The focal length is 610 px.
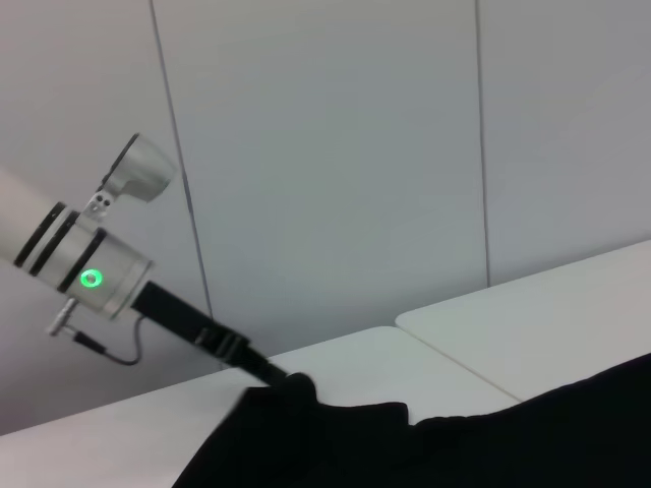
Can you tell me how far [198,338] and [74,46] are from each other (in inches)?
14.29

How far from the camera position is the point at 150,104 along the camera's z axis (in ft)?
2.277

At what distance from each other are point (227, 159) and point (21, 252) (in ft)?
1.080

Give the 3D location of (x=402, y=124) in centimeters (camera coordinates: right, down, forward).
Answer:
(9.1, -15.6, 79.3)

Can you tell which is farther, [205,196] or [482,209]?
[482,209]

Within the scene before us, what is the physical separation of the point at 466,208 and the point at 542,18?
0.266m

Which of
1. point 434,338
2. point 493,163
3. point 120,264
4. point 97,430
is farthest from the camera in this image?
point 493,163

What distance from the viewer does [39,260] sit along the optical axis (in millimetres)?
443

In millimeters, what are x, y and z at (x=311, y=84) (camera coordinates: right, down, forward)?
(-24, -194, 743)

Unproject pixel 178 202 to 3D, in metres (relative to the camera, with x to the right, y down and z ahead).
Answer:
(-0.181, -0.051, 0.731)

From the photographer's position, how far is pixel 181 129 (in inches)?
28.00

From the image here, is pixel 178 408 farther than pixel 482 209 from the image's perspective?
No

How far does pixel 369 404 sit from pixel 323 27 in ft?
1.422

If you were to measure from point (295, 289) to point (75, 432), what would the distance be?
307 mm

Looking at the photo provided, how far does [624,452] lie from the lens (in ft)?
1.570

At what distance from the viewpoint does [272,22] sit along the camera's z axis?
0.710 meters

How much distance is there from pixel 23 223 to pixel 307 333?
1.484 feet

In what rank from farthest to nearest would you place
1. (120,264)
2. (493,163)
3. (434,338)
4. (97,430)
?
(493,163), (434,338), (97,430), (120,264)

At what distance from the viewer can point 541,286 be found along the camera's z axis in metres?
0.851

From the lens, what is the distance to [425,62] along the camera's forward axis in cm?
78.1

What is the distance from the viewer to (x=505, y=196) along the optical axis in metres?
0.871

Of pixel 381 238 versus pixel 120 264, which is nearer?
pixel 120 264

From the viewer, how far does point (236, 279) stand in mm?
777
